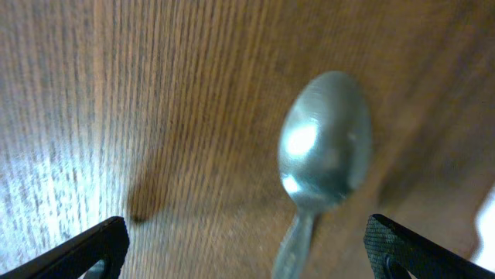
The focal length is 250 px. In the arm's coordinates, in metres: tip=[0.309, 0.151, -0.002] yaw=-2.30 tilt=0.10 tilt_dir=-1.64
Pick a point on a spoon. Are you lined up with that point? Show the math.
Spoon: at (326, 146)
Spot straight below the gripper: (244, 214)
Gap right in the picture ≈ 0.027 m
Gap up in the picture ≈ 0.032 m
Picture right, in the arm's axes = (cos(yaw), sin(yaw)) = (cos(-2.30), sin(-2.30)) = (-0.666, -0.746)
Picture up, in the arm's axes = (-sin(yaw), cos(yaw)) = (0.746, -0.666)
Move = gap right × picture right + gap up × picture up = 0.027 × (-0.666, -0.746) + 0.032 × (0.746, -0.666) = (0.006, -0.041) m
Target = tip + move = (0.309, 0.151) + (0.006, -0.041) = (0.315, 0.110) m
Distance to move = √(0.006² + (-0.041)²) = 0.041 m
Lined up (within 0.02 m)? 0.041 ≥ 0.02, so no
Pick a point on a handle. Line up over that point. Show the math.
Handle: at (295, 247)
Spot straight below the gripper: (244, 214)
Gap right in the picture ≈ 0.022 m
Gap up in the picture ≈ -0.019 m
Picture right, in the arm's axes = (cos(yaw), sin(yaw)) = (cos(-2.30), sin(-2.30)) = (-0.666, -0.746)
Picture up, in the arm's axes = (-sin(yaw), cos(yaw)) = (0.746, -0.666)
Move = gap right × picture right + gap up × picture up = 0.022 × (-0.666, -0.746) + (-0.019) × (0.746, -0.666) = (-0.029, -0.004) m
Target = tip + move = (0.309, 0.151) + (-0.029, -0.004) = (0.280, 0.147) m
Distance to move = √((-0.029)² + (-0.004)²) = 0.029 m
Lined up already (within 0.02 m)? 0.029 ≥ 0.02, so no
